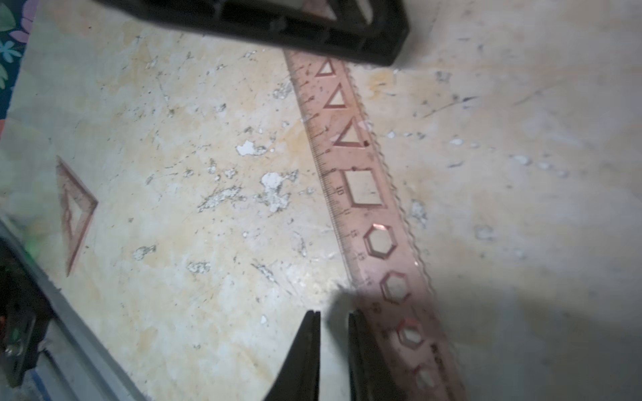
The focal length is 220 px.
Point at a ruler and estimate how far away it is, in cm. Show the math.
Location: (364, 194)
Edge pixels: (337, 238), (402, 216)
Size in the image = sqrt((402 - 337)^2 + (238 - 216)^2) = 69 px
Real size: about 3.1 cm
Depth = focal length * real size / size in the image = 220 * 3.1 / 69 = 9.9 cm
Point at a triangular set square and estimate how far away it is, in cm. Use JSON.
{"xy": [75, 208], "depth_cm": 21.6}
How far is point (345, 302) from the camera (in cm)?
10.2
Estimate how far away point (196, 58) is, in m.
0.164
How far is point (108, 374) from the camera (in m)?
0.166
